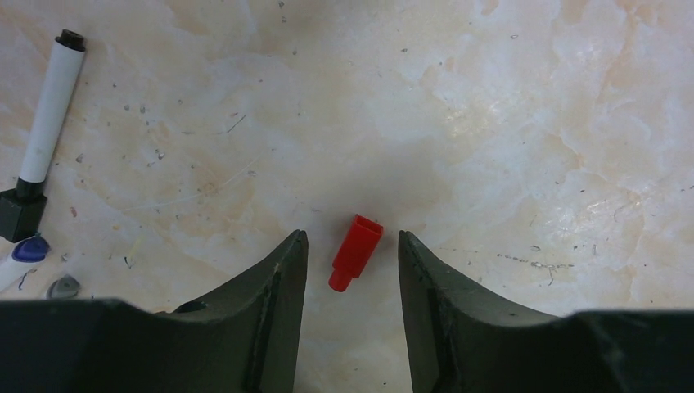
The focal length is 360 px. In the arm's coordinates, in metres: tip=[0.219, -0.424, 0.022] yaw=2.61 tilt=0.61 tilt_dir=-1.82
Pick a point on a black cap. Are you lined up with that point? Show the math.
Black cap: pixel (18, 214)
Going straight down, the gripper lands at: (352, 242)
Gap right in the image ≈ -0.156 m
Gap up in the image ≈ 0.005 m
Image right, in the arm's axes = (cos(yaw), sin(yaw)) = (cos(2.61), sin(2.61)) = (-0.862, 0.507)
Image up, in the arm's axes = (-sin(yaw), cos(yaw)) = (-0.507, -0.862)
Move = gap right * image right + gap up * image up = -0.156 * (-0.862, 0.507) + 0.005 * (-0.507, -0.862) = (0.132, -0.083) m
New position = tip + move = (0.219, -0.424) + (0.132, -0.083) = (0.351, -0.507) m
Distance to move = sqrt(0.132^2 + (-0.083)^2) = 0.156 m
Lined up (within 0.02 m)? 0.156 >= 0.02, so no
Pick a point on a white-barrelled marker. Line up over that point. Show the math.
White-barrelled marker: pixel (49, 106)
Going straight down, the gripper lands at: (352, 242)
Gap right in the image ≈ -0.134 m
Gap up in the image ≈ 0.055 m
Image right, in the arm's axes = (cos(yaw), sin(yaw)) = (cos(2.61), sin(2.61)) = (-0.862, 0.507)
Image up, in the arm's axes = (-sin(yaw), cos(yaw)) = (-0.507, -0.862)
Move = gap right * image right + gap up * image up = -0.134 * (-0.862, 0.507) + 0.055 * (-0.507, -0.862) = (0.088, -0.115) m
New position = tip + move = (0.219, -0.424) + (0.088, -0.115) = (0.307, -0.539) m
Distance to move = sqrt(0.088^2 + (-0.115)^2) = 0.145 m
Lined up before moving (within 0.02 m)? 0.145 >= 0.02, so no
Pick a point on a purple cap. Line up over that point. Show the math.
Purple cap: pixel (29, 250)
Going straight down, the gripper lands at: (352, 242)
Gap right in the image ≈ -0.162 m
Gap up in the image ≈ -0.015 m
Image right, in the arm's axes = (cos(yaw), sin(yaw)) = (cos(2.61), sin(2.61)) = (-0.862, 0.507)
Image up, in the arm's axes = (-sin(yaw), cos(yaw)) = (-0.507, -0.862)
Move = gap right * image right + gap up * image up = -0.162 * (-0.862, 0.507) + (-0.015) * (-0.507, -0.862) = (0.147, -0.069) m
New position = tip + move = (0.219, -0.424) + (0.147, -0.069) = (0.366, -0.493) m
Distance to move = sqrt(0.147^2 + (-0.069)^2) = 0.162 m
Lined up before moving (within 0.02 m)? 0.162 >= 0.02, so no
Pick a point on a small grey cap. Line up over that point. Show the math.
Small grey cap: pixel (63, 286)
Going straight down, the gripper lands at: (352, 242)
Gap right in the image ≈ -0.151 m
Gap up in the image ≈ -0.035 m
Image right, in the arm's axes = (cos(yaw), sin(yaw)) = (cos(2.61), sin(2.61)) = (-0.862, 0.507)
Image up, in the arm's axes = (-sin(yaw), cos(yaw)) = (-0.507, -0.862)
Move = gap right * image right + gap up * image up = -0.151 * (-0.862, 0.507) + (-0.035) * (-0.507, -0.862) = (0.148, -0.046) m
New position = tip + move = (0.219, -0.424) + (0.148, -0.046) = (0.367, -0.470) m
Distance to move = sqrt(0.148^2 + (-0.046)^2) = 0.155 m
Lined up before moving (within 0.02 m)? 0.155 >= 0.02, so no
